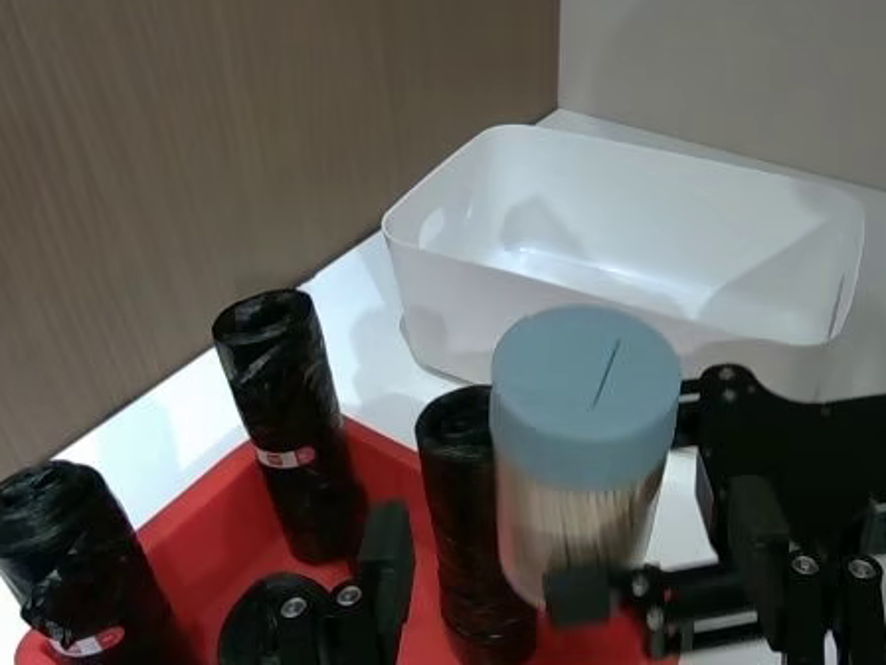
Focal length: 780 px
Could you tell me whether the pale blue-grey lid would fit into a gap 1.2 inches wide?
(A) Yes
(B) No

B

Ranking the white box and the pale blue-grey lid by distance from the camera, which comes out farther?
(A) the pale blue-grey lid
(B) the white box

B

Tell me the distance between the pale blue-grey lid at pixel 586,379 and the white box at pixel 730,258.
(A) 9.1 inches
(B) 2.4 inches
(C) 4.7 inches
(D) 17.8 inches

D

